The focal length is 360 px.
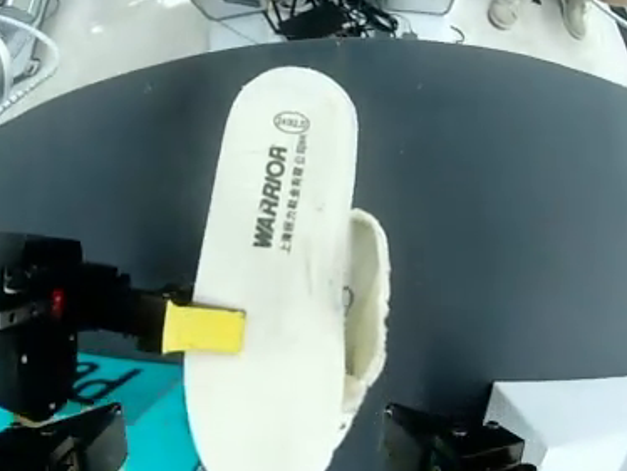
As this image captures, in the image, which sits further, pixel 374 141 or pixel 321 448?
pixel 374 141

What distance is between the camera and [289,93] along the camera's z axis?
0.17 metres

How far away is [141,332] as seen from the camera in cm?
14.3

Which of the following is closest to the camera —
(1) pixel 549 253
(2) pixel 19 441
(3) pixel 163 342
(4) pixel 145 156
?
(2) pixel 19 441

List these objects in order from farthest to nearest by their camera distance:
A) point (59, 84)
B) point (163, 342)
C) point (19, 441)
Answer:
point (59, 84) > point (163, 342) > point (19, 441)

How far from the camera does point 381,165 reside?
0.35 metres

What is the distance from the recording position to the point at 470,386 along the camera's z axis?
345 millimetres

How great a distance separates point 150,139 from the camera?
37.5cm

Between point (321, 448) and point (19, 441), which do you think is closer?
point (19, 441)

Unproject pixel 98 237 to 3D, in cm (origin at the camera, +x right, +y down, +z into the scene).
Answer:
(-26.6, -0.6, 38.4)

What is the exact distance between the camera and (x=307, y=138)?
171mm

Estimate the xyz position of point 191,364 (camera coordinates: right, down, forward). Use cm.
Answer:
(-6.1, 6.5, 16.3)

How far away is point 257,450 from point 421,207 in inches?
10.79

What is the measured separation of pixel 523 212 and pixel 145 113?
17.50 inches

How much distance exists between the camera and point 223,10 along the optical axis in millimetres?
961

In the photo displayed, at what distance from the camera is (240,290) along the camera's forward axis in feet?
0.55

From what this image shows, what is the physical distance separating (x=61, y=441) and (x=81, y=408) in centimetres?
26.2

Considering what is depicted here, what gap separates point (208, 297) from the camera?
0.540ft

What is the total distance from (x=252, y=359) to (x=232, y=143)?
0.11 m

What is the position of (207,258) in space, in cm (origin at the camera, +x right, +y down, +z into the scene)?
(-5.1, 1.1, 16.6)

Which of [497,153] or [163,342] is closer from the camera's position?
[163,342]

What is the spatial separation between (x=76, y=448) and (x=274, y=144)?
0.15m

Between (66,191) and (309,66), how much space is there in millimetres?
347
